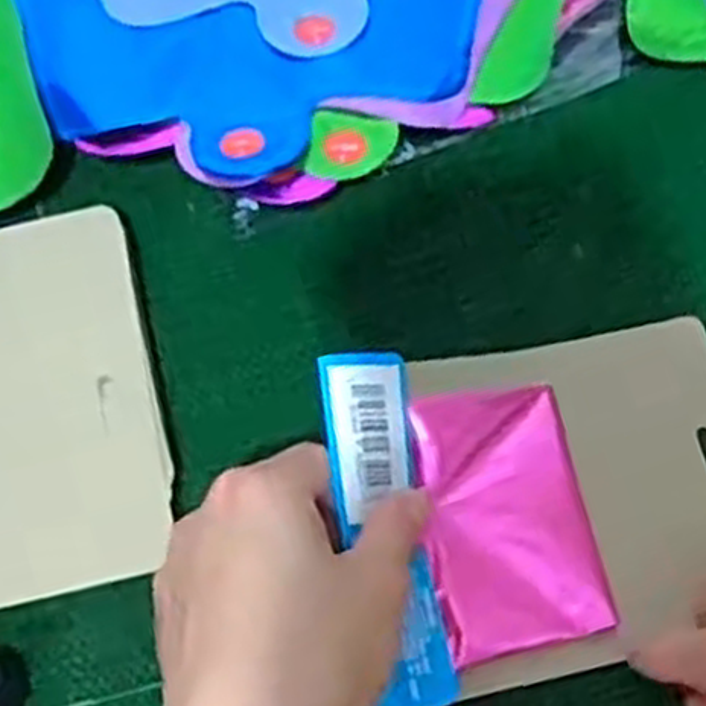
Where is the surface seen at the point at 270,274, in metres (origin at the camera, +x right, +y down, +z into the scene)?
(-0.031, -0.030, 0.439)

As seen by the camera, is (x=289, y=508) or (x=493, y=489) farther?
(x=493, y=489)

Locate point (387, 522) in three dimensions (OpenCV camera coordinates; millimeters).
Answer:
(11, 52, 342)

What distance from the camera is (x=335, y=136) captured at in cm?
41.6

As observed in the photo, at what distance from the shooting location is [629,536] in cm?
36.7

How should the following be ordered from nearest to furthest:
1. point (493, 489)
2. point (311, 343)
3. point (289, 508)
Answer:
1. point (289, 508)
2. point (493, 489)
3. point (311, 343)

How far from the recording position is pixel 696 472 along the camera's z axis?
0.375 m

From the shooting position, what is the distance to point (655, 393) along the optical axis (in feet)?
1.277

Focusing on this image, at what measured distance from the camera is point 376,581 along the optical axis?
0.310m

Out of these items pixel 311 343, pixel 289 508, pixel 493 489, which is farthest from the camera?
pixel 311 343

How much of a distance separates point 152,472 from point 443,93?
17.7cm

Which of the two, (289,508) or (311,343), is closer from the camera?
(289,508)

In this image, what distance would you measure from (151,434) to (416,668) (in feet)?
0.383

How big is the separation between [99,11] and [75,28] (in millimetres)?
12

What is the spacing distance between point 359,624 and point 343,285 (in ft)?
0.577

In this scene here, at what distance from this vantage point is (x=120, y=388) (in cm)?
38.8

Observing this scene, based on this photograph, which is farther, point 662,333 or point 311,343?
point 311,343

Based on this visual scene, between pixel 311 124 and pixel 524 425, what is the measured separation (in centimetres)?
13.6

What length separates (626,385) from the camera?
39.1cm

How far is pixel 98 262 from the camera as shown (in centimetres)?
40.9

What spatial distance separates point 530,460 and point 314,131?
0.144 metres

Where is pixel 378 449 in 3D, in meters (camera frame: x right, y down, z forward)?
(0.009, 0.031, 0.360)

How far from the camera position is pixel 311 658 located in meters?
0.289
